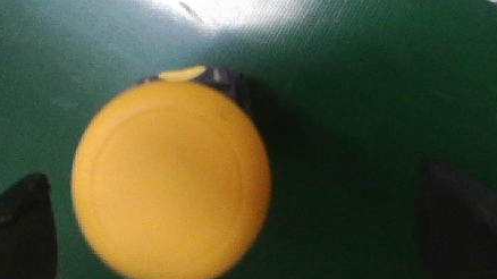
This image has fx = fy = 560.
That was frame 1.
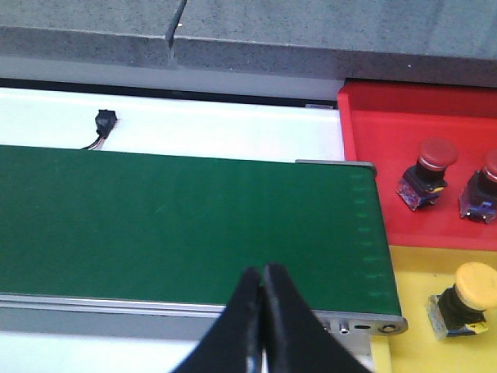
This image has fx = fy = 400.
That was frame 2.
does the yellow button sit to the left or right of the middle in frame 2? Right
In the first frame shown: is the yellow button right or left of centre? Left
